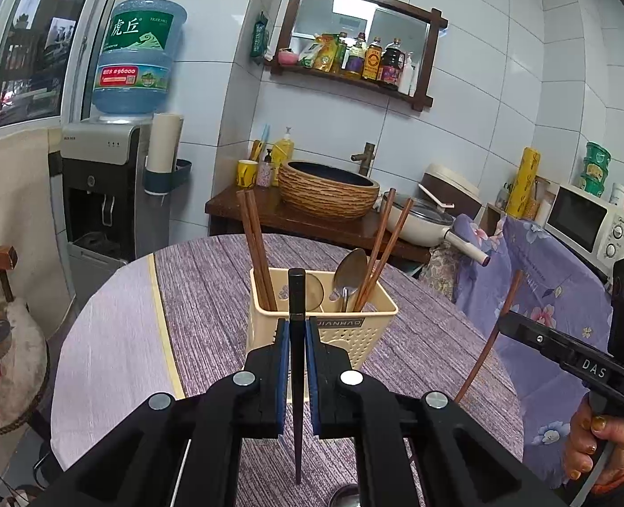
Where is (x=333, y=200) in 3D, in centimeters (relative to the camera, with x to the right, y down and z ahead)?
(6.9, -17.0, 87.1)

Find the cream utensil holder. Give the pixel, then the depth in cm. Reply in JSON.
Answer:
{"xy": [340, 335], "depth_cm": 25.4}

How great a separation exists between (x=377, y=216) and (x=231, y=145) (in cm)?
65.5

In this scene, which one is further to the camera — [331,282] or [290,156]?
[290,156]

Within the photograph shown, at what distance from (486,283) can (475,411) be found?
66.9cm

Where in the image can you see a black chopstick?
(297, 357)

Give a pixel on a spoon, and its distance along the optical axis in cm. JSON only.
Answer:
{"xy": [350, 275], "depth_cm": 29.9}

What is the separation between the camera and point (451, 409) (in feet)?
0.20

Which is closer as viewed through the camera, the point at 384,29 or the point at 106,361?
the point at 106,361

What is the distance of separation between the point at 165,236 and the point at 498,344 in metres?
1.36

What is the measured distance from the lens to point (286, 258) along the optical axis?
0.63 meters

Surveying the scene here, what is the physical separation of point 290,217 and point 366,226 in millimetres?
281

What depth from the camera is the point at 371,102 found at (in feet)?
3.59

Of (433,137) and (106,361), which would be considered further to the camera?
(433,137)

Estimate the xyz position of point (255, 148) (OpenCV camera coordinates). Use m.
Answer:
(-0.251, -0.472, 1.147)

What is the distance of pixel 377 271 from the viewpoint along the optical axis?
0.30m

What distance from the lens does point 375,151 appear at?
119.2 cm

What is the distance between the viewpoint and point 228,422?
0.06 meters

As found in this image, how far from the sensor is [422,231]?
2.832 ft

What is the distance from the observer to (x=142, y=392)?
24.5 cm
